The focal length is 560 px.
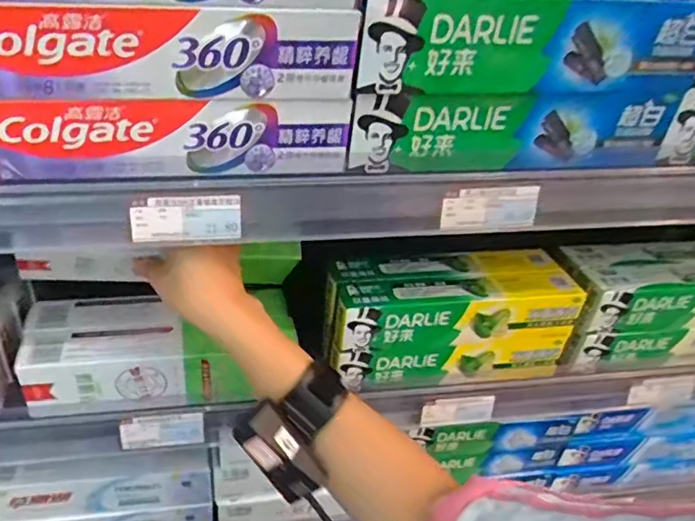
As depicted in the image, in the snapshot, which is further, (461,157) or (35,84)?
(461,157)

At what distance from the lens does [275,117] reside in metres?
0.358

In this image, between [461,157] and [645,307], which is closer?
[461,157]

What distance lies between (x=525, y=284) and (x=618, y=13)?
235 millimetres

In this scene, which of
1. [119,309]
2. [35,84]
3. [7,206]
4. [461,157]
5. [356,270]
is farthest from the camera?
[356,270]

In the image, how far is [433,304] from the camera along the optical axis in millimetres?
504

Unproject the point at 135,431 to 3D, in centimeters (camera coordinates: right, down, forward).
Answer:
(-19.4, 15.7, 48.0)

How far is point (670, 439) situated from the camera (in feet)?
2.511

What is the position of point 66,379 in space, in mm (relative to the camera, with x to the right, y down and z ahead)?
(-235, 100, 436)

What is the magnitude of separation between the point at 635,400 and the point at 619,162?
1.030 ft

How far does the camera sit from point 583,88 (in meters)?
0.413

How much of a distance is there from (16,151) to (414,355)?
14.54 inches

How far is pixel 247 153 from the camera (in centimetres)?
36.8

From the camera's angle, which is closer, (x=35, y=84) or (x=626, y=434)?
(x=35, y=84)

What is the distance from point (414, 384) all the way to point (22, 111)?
407 millimetres

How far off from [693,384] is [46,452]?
692 millimetres

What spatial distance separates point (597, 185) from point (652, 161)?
0.048 m

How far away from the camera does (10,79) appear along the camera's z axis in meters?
0.303

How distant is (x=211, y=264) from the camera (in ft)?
1.320

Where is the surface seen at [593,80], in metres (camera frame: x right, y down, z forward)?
(0.162, -0.120, 0.409)

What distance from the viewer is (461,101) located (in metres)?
0.390

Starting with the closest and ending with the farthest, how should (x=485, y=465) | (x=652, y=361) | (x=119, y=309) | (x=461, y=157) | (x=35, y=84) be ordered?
1. (x=35, y=84)
2. (x=461, y=157)
3. (x=119, y=309)
4. (x=652, y=361)
5. (x=485, y=465)

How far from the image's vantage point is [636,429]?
2.449 ft
